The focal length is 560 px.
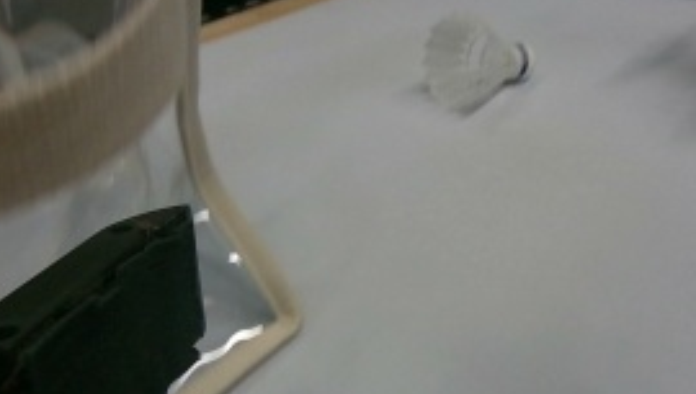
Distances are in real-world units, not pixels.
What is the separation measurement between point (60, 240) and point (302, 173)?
12.6cm

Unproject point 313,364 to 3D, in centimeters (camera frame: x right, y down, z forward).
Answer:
(-1.3, 6.5, 21.8)

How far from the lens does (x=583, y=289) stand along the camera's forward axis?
233 mm

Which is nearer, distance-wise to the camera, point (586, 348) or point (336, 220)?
point (586, 348)

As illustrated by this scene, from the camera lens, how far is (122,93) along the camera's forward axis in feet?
0.344

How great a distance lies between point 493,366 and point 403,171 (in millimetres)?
142

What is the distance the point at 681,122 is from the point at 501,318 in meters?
0.213

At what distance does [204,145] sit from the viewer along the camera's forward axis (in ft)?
0.709

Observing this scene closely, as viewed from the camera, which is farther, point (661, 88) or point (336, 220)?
point (661, 88)

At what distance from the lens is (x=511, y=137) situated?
341 mm

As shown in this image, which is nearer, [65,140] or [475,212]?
[65,140]

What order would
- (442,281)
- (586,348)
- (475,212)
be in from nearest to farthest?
(586,348)
(442,281)
(475,212)

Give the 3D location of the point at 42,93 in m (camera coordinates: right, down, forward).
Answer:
(-0.045, -0.015, 0.091)

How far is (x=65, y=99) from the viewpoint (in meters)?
0.094

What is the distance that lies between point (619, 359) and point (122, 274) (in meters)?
0.192

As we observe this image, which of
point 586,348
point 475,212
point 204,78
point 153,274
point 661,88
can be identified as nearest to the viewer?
point 153,274

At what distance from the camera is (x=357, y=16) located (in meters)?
0.549

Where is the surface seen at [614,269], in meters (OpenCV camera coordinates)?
(0.122, 0.033, 0.241)

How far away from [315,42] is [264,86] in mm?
93

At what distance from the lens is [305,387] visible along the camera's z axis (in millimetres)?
210

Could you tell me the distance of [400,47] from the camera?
47.7 cm

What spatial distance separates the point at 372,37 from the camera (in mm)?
500
